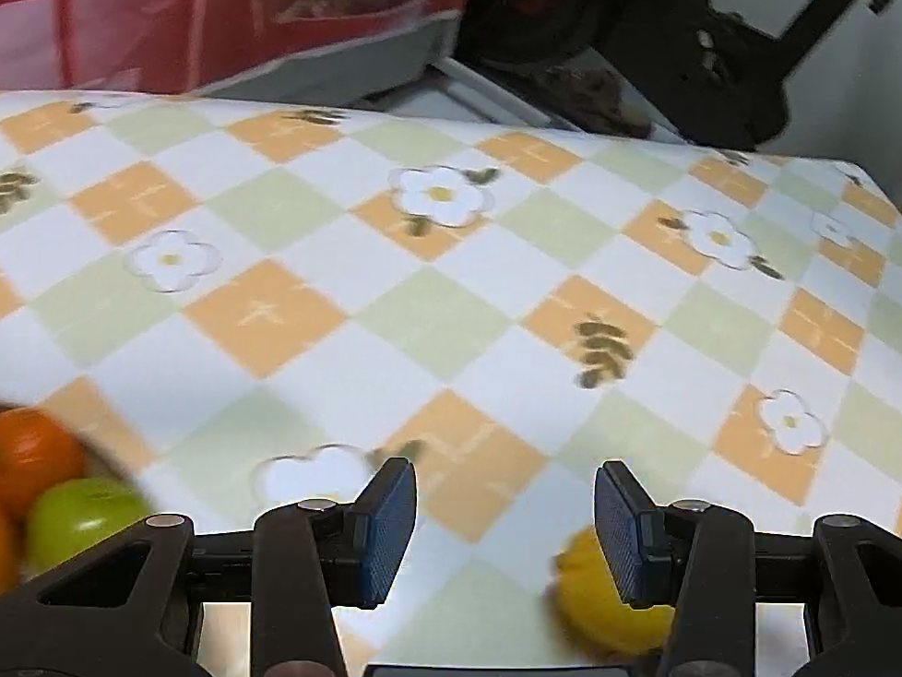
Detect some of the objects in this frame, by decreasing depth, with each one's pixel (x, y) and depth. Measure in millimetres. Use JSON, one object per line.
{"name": "yellow fruit", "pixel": [585, 594], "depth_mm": 213}
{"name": "green apple", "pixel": [72, 516], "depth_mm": 167}

